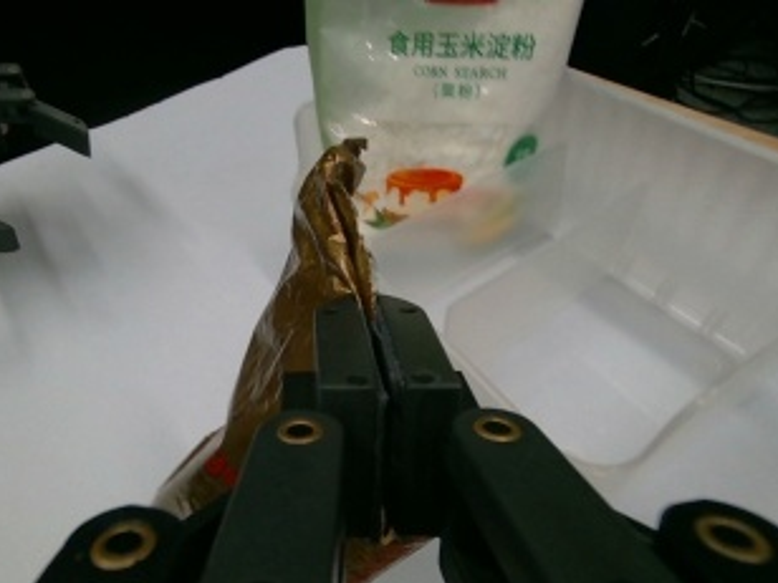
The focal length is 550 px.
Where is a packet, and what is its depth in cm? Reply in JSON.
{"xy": [438, 69], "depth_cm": 27.0}
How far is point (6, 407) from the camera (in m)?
0.301
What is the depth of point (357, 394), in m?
0.078
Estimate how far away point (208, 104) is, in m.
0.511
